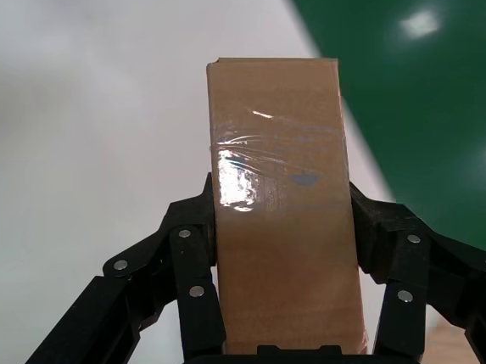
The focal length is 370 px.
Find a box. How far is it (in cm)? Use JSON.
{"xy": [279, 227], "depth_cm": 13.9}
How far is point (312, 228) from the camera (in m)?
0.141
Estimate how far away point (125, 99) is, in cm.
57.3
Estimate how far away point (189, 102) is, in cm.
58.2
